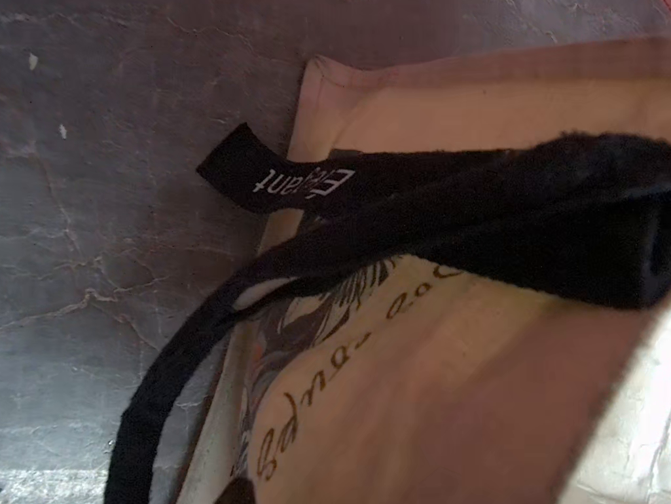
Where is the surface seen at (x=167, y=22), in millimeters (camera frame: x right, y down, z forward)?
(-85, -111, 233)

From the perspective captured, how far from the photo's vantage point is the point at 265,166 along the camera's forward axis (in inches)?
9.78

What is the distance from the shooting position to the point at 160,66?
233 mm

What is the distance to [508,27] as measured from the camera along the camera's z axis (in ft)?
1.209

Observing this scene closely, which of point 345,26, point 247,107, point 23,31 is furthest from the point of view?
point 345,26

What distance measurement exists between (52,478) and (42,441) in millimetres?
18

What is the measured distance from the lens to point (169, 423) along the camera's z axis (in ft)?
0.819

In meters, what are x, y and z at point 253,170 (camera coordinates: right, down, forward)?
(-0.044, -0.043, 0.250)

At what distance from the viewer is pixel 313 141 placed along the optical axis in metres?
0.271

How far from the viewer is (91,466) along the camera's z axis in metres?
0.233

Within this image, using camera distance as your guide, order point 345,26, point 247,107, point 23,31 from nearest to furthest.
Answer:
point 23,31
point 247,107
point 345,26

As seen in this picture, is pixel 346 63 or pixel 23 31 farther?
pixel 346 63

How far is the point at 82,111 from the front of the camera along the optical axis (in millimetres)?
218

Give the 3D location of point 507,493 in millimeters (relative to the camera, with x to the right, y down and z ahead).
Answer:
(26, 33, 64)

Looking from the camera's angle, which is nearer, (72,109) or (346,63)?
(72,109)

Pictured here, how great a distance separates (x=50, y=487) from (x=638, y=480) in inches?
12.16

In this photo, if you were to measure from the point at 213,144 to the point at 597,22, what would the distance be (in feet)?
1.417

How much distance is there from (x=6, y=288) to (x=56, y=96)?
84mm

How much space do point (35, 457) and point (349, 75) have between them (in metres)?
0.253

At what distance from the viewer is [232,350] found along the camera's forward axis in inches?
10.00

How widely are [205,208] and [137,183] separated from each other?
3.5 cm

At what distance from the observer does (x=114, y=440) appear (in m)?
0.237

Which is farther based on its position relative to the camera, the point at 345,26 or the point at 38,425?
the point at 345,26
